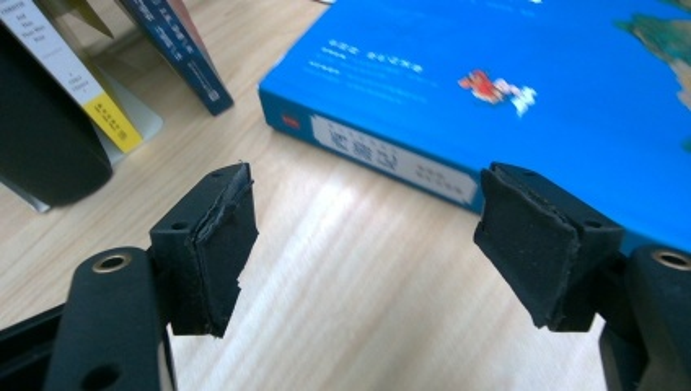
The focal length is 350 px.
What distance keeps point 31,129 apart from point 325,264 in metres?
0.149

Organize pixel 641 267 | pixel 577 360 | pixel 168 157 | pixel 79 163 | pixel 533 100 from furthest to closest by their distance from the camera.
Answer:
1. pixel 168 157
2. pixel 79 163
3. pixel 533 100
4. pixel 577 360
5. pixel 641 267

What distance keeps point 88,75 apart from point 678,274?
230mm

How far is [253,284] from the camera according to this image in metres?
0.159

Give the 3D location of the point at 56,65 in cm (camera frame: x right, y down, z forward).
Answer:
(-13.4, -6.0, 16.3)

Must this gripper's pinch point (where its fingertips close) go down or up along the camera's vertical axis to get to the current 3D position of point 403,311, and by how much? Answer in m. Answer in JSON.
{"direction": "down", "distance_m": 0.042}

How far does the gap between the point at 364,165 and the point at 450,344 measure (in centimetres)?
9.5

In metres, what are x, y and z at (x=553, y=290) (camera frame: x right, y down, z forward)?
(0.045, 0.021, 0.076)

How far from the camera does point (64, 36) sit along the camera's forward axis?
172 millimetres

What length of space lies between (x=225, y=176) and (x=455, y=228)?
0.111 metres

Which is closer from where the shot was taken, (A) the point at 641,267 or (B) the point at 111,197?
(A) the point at 641,267

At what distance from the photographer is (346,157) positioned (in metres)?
0.185

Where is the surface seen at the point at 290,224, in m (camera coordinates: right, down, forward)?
(-0.026, 0.014, 0.173)

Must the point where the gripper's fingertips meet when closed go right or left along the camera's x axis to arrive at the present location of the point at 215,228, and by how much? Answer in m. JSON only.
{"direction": "left", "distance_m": 0.038}

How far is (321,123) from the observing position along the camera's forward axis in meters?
0.176

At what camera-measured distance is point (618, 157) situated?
14.1cm

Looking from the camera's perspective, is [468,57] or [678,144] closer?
[678,144]

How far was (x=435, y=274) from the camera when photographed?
15.2 cm

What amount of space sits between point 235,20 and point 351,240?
21.8cm

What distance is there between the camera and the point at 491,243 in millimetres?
98

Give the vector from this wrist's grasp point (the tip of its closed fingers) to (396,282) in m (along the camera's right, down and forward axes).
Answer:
(0.012, 0.031, 0.039)

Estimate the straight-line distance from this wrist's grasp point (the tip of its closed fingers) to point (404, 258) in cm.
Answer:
5.3

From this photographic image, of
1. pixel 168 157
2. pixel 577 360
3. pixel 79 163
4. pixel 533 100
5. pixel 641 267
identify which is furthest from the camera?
pixel 168 157

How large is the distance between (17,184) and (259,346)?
15.0 centimetres

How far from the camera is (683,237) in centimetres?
12.3

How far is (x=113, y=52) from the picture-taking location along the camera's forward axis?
276 mm

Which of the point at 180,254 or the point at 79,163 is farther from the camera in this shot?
the point at 79,163
